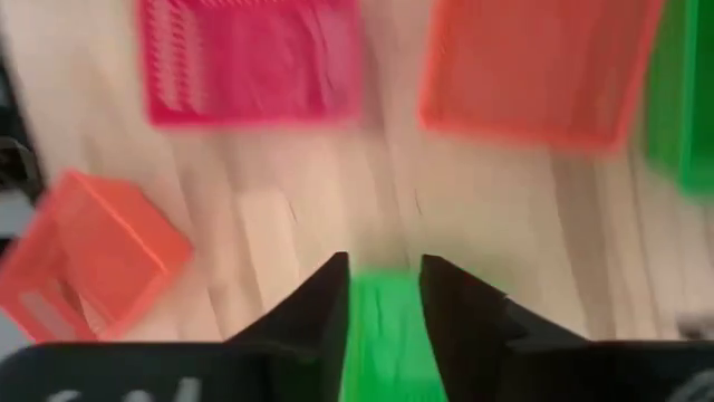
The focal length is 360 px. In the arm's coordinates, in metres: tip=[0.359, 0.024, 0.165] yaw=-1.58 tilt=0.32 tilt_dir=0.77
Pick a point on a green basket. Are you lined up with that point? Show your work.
Green basket: at (391, 363)
Going straight down, the gripper lands at: (419, 198)
Error right in the image ≈ -0.020 m
Error up in the image ≈ -0.141 m
Image right, in the arm's axes = (cos(yaw), sin(yaw)) = (cos(-1.58), sin(-1.58)) = (-0.009, -1.000)
Image up, in the arm's axes = (-sin(yaw), cos(yaw)) = (1.000, -0.009)
Move = error right * image right + error up * image up = -0.020 * (-0.009, -1.000) + (-0.141) * (1.000, -0.009) = (-0.141, 0.021) m
New position = tip + move = (0.359, 0.024) + (-0.141, 0.021) = (0.218, 0.045) m
Length of the move = sqrt((-0.141)^2 + 0.021^2) = 0.143 m
Lined up (within 0.02 m)? 0.143 >= 0.02, so no
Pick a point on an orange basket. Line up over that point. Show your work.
Orange basket: at (100, 255)
Going straight down, the gripper lands at: (419, 198)
Error right in the image ≈ -0.293 m
Error up in the image ≈ -0.062 m
Image right, in the arm's axes = (cos(yaw), sin(yaw)) = (cos(-1.58), sin(-1.58)) = (-0.009, -1.000)
Image up, in the arm's axes = (-sin(yaw), cos(yaw)) = (1.000, -0.009)
Move = error right * image right + error up * image up = -0.293 * (-0.009, -1.000) + (-0.062) * (1.000, -0.009) = (-0.059, 0.294) m
New position = tip + move = (0.359, 0.024) + (-0.059, 0.294) = (0.300, 0.318) m
Length of the move = sqrt((-0.059)^2 + 0.294^2) = 0.300 m
Lined up already (within 0.02 m)? 0.300 >= 0.02, so no
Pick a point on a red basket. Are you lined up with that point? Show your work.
Red basket: at (251, 60)
Going straight down, the gripper lands at: (419, 198)
Error right in the image ≈ -0.134 m
Error up in the image ≈ 0.107 m
Image right, in the arm's axes = (cos(yaw), sin(yaw)) = (cos(-1.58), sin(-1.58)) = (-0.009, -1.000)
Image up, in the arm's axes = (-sin(yaw), cos(yaw)) = (1.000, -0.009)
Move = error right * image right + error up * image up = -0.134 * (-0.009, -1.000) + 0.107 * (1.000, -0.009) = (0.108, 0.133) m
New position = tip + move = (0.359, 0.024) + (0.108, 0.133) = (0.467, 0.157) m
Length of the move = sqrt(0.108^2 + 0.133^2) = 0.171 m
Lined up (within 0.02 m)? 0.171 >= 0.02, so no
